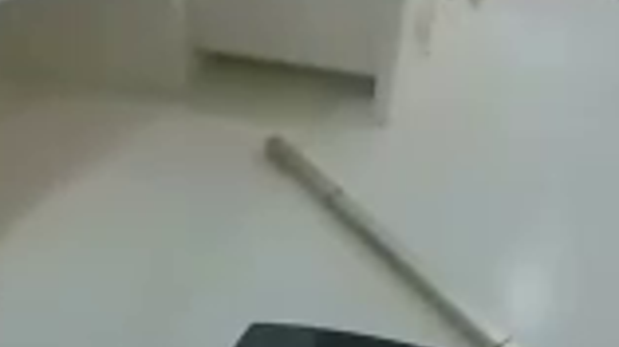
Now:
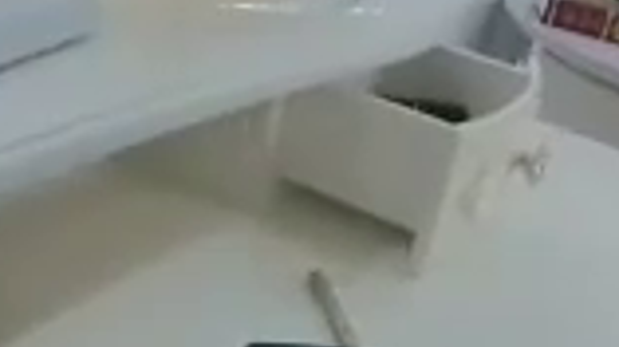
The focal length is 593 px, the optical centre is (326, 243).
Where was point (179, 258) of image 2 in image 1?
[103, 164]
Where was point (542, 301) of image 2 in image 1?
[522, 123]
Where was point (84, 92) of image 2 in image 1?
out of view
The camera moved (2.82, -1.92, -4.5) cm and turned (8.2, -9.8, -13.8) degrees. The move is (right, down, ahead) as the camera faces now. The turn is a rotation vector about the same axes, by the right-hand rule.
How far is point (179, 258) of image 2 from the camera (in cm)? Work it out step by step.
Match in image 1: (103, 164)
Lens distortion: too large to triangulate
Estimated depth ≈ 26.8 cm
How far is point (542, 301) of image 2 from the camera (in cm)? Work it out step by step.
Match in image 1: (522, 123)
Lens distortion: small
Corrected for the turn = (522, 123) rotated by (-8.2, 9.8, 13.8) degrees = (653, 269)
Shift in x = 653 - 542 = 111 px
Pixels from centre = 653 - 326 = 327 px
Depth = (focal length * move right - pixels from centre * move ahead) / shift = (593 * 2.82 - 327 * (-4.5)) / 111 = (1672.26 - (-1471.5)) / 111 = 3143.76 / 111 = 28.3 cm
